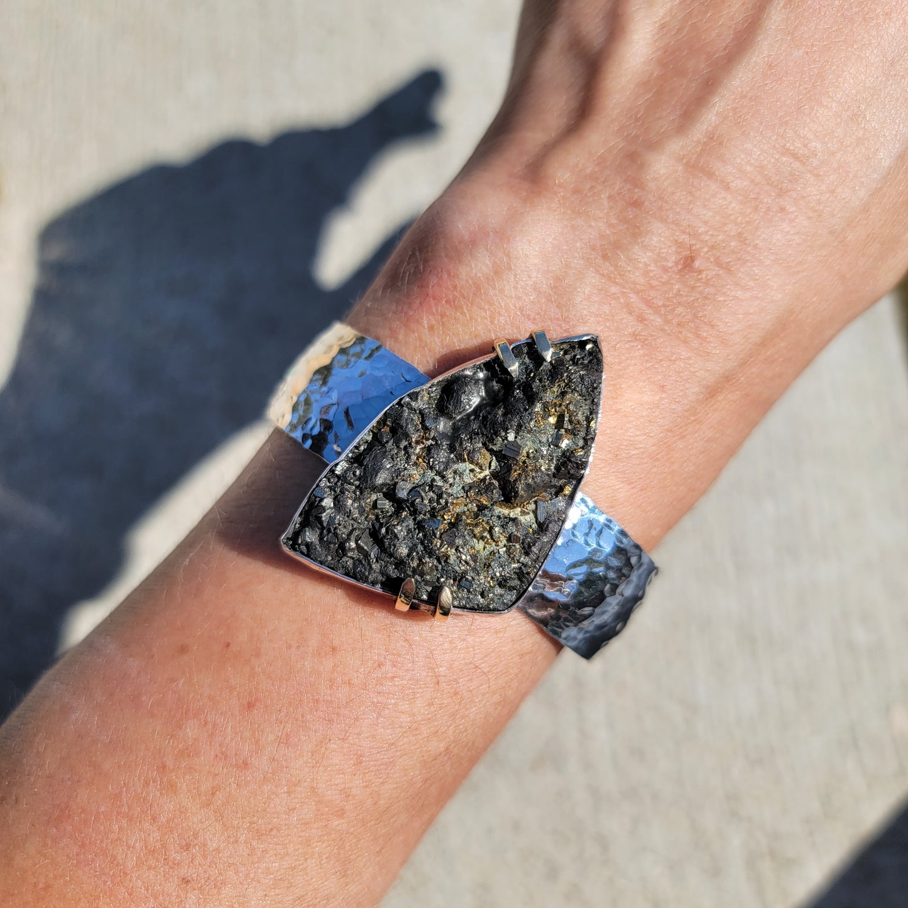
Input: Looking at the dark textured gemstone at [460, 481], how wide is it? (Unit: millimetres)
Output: Close to 32 mm.
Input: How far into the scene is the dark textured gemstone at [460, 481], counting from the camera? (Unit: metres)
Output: Around 0.162 m.
